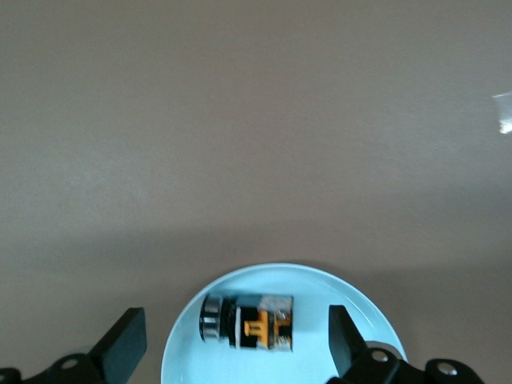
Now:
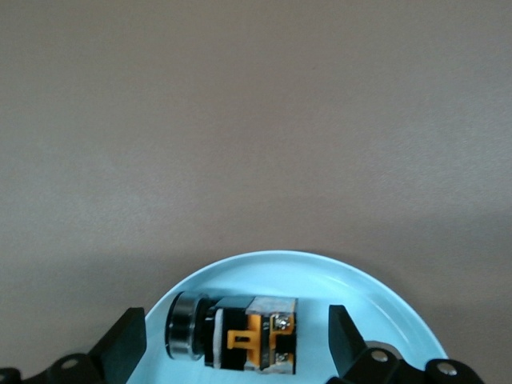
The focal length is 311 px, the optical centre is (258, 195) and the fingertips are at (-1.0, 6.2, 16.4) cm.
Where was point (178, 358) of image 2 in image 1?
[209, 341]
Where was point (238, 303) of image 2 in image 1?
[251, 302]
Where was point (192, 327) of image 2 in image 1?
[219, 319]
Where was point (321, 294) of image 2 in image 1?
[309, 292]
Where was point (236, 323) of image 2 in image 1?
[249, 316]
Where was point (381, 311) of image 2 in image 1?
[355, 306]
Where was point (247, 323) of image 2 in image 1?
[258, 317]
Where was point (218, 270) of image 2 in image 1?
[234, 277]
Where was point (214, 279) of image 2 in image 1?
[230, 283]
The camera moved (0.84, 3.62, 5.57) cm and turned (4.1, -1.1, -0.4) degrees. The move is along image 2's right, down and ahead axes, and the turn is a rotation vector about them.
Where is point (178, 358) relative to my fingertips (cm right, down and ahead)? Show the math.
Match in image 1: (209, 341)
Lens distortion: small
Corrected for the turn = (209, 341) rotated by (-4.1, 1.1, 0.4) degrees = (212, 368)
Disparity in x = 212 - 178 = 34 px
Pixels from centre = 212 - 258 = -46 px
Depth = (focal length · move right - pixels from centre · move ahead) / disparity = (311 · 0.84 - (-46) · 5.57) / 34 = (261.24 - (-256.22)) / 34 = 517.46 / 34 = 15.2 cm
Right of the camera = (x - centre x) · depth / focal length = (178 - 258) · 15.2 / 311 = -3.9 cm
Down from the camera = (y - centre y) · depth / focal length = (358 - 195) · 15.2 / 311 = 8.0 cm
From the fingertips = (right, down, depth) - fingertips = (-3.9, 8.0, 15.2) - (-1.0, 6.2, 16.4) = (-2.9, 1.8, -1.2) cm
Would closing now pinch that exact spot? maybe
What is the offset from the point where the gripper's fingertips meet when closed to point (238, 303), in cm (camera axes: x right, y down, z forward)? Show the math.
Match in image 1: (251, 302)
Lens distortion: small
Corrected for the turn = (251, 302) rotated by (-4.1, 1.1, 0.4) degrees = (256, 327)
Disparity in y = 327 - 303 = 24 px
Pixels from centre = 327 - 195 = 132 px
Depth = (focal length · move down - pixels from centre · move ahead) / disparity = (311 · 3.62 - 132 · 5.57) / 24 = (1125.82 - 735.24) / 24 = 390.58 / 24 = 16.3 cm
Right of the camera = (x - centre x) · depth / focal length = (238 - 258) · 16.3 / 311 = -1.0 cm
Down from the camera = (y - centre y) · depth / focal length = (303 - 195) · 16.3 / 311 = 5.7 cm
From the fingertips = (right, down, depth) - fingertips = (-1.0, 5.7, 16.3) - (-1.0, 6.2, 16.4) = (0.0, -0.5, -0.1) cm
Would closing now pinch that exact spot? yes
